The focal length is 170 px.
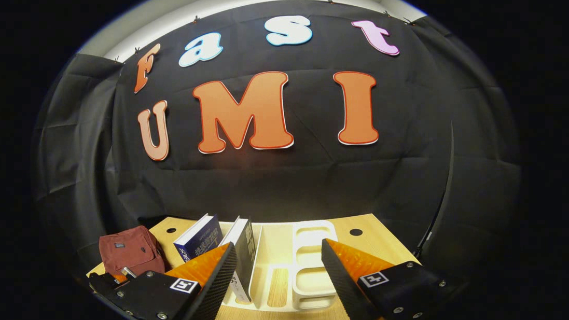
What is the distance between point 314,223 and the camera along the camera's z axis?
387 mm

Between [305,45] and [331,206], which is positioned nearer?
[305,45]

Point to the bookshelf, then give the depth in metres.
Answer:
(302,269), 0.253 metres

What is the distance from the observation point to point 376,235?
522 mm

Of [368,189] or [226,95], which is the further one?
[368,189]

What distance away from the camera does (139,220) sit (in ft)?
1.914

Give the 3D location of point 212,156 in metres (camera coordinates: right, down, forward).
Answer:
(-0.273, -0.016, 0.594)

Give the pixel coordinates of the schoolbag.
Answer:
(128,249)

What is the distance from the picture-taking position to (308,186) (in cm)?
62.7

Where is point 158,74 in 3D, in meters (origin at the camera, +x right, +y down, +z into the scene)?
(-0.591, -0.492, 0.526)

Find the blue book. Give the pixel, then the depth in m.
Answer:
(198, 238), 0.277 m

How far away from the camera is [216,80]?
527 mm

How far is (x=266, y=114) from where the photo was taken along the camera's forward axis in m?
0.536

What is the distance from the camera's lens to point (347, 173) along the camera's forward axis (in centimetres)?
60.7

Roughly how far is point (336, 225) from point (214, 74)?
859mm

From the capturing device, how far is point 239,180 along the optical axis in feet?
2.042

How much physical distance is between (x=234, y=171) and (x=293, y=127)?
287 mm

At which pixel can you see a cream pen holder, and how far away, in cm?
(309,238), 34.1 cm

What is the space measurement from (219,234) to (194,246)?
116 millimetres

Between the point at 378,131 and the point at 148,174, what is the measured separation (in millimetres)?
1102

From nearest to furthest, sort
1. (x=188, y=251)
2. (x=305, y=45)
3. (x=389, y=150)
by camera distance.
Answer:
(x=188, y=251), (x=305, y=45), (x=389, y=150)
